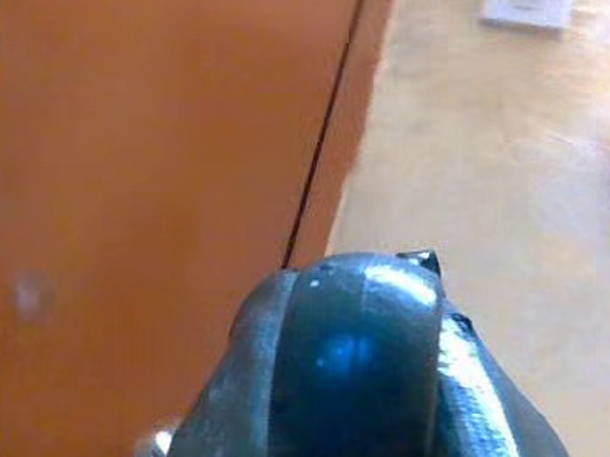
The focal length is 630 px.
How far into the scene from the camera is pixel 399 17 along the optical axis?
683mm

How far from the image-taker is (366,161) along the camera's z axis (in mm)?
657

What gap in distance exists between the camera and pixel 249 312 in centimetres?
7.8

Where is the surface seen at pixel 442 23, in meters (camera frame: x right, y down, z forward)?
(0.146, -0.218, 0.678)

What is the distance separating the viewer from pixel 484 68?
2.175ft

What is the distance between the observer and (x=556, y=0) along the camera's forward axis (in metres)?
0.671

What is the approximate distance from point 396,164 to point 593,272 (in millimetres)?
220

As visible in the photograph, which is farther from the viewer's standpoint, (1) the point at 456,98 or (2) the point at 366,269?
(1) the point at 456,98

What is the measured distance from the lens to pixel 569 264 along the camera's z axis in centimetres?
60.8

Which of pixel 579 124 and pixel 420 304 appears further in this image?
pixel 579 124

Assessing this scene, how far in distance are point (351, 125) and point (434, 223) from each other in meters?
0.138

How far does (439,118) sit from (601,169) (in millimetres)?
168

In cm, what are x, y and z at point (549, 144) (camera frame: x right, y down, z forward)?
(24.7, -8.5, 63.8)

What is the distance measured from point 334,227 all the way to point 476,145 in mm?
168

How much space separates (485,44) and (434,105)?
8.6 centimetres

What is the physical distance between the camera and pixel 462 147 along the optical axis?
25.51 inches

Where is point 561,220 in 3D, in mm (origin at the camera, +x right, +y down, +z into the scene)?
(253, -8, 619)

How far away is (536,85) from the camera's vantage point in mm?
653

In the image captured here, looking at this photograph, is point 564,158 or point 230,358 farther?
point 564,158

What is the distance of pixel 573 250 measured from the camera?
0.611 metres

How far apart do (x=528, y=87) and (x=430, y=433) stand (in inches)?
25.74
